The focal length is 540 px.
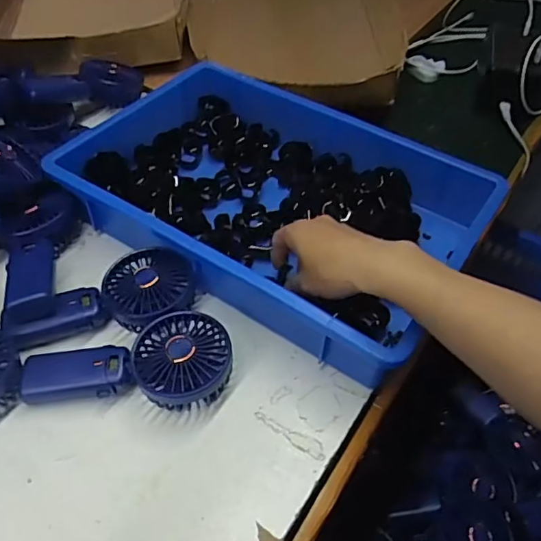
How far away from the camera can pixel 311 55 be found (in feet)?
2.93

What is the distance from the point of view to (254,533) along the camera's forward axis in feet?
1.37

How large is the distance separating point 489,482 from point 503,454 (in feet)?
0.27

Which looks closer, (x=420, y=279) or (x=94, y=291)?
(x=420, y=279)

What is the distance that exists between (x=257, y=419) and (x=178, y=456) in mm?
75

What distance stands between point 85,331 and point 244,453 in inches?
7.57

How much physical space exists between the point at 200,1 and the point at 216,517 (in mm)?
923

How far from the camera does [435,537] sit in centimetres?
65.1

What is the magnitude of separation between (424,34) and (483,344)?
0.85 m

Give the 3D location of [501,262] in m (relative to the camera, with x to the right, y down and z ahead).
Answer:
(0.438, -0.015, 1.021)

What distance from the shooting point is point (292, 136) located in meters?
0.71

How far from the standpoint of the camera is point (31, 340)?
0.51 m

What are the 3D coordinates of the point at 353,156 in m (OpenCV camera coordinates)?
(0.105, -0.145, 0.682)

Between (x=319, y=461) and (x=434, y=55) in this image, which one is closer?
(x=319, y=461)

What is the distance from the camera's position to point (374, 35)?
946mm

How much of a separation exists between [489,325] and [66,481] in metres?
0.35

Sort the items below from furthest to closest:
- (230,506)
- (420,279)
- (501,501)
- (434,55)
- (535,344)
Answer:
(434,55)
(501,501)
(230,506)
(420,279)
(535,344)

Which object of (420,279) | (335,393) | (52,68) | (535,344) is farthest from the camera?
(52,68)

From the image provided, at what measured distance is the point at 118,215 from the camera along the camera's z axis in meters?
0.56

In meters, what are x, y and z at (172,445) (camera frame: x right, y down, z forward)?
(-0.084, 0.150, 0.463)

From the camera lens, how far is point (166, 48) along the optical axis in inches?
32.40

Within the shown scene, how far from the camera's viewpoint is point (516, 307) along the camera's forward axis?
0.36m
